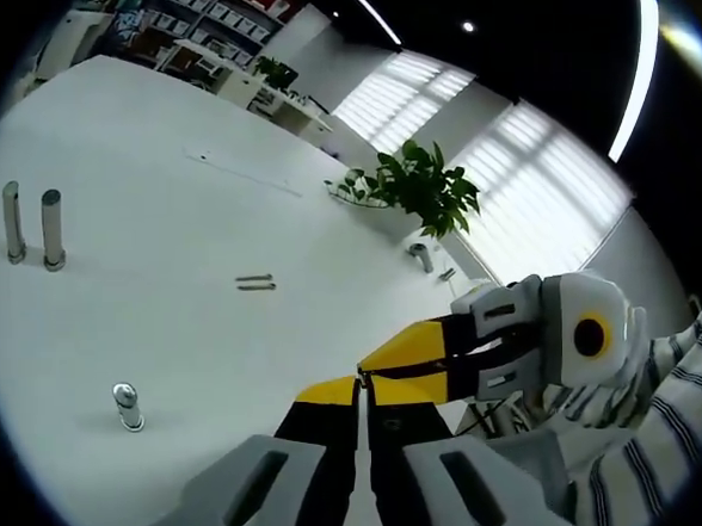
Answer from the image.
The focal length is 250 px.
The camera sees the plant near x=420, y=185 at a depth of 0.78 meters.
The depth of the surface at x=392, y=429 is 0.07 meters.
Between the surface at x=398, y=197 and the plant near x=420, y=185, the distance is 0.09 meters.
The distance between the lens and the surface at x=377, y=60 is 3.41 meters.
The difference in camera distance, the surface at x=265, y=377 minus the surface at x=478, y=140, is -2.12 meters.
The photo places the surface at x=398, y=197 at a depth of 0.78 meters.
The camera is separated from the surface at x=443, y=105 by 2.57 meters.
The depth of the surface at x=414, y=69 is 2.95 meters.
